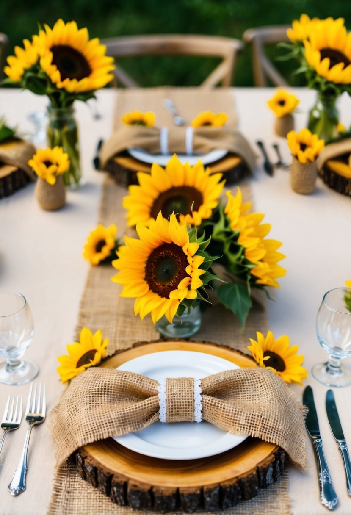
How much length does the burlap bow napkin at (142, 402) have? 0.36m
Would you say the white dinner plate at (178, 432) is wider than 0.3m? No
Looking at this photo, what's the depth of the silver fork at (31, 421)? 1.41m
